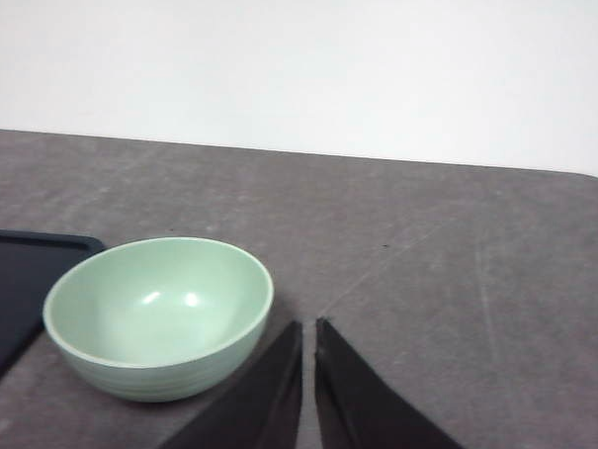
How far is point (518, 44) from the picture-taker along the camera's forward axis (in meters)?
0.64

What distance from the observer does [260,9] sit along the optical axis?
63.8cm

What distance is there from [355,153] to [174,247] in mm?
440

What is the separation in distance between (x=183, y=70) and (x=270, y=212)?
304 mm

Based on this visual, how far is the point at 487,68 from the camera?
65.4 cm

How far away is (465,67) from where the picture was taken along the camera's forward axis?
655 mm

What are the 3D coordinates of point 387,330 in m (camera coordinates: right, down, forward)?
(0.069, 0.083, 0.346)

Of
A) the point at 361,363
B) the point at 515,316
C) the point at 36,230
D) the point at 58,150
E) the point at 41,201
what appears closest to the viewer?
the point at 361,363

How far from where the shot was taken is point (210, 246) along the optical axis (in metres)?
0.34

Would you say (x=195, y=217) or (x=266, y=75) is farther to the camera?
(x=266, y=75)

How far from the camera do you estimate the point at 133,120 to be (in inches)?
28.38

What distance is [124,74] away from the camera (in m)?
0.69

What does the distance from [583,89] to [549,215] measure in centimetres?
23.6

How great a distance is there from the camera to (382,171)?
67.0 centimetres

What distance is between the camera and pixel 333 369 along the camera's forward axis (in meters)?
0.09

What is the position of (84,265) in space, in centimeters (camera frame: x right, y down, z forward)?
(-14.5, 2.8, 30.7)

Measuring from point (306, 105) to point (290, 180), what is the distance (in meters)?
0.15

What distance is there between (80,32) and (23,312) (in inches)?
19.31

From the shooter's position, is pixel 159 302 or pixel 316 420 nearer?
pixel 316 420

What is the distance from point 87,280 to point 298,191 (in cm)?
32.0

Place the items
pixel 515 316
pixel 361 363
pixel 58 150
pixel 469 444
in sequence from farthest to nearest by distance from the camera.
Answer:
pixel 58 150 → pixel 515 316 → pixel 469 444 → pixel 361 363

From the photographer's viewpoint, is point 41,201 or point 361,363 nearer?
point 361,363

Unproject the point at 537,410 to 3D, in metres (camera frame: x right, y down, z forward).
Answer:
(0.153, 0.120, 0.285)
